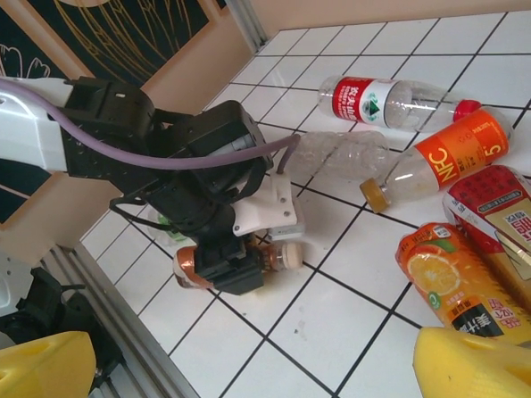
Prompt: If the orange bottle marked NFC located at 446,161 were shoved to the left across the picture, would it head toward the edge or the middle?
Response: the middle

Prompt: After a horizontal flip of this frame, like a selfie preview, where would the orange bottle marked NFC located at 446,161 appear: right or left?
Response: left

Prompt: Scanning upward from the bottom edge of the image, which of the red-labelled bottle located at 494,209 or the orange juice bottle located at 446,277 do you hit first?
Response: the orange juice bottle

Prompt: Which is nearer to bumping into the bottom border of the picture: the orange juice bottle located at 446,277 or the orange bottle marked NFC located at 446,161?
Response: the orange juice bottle

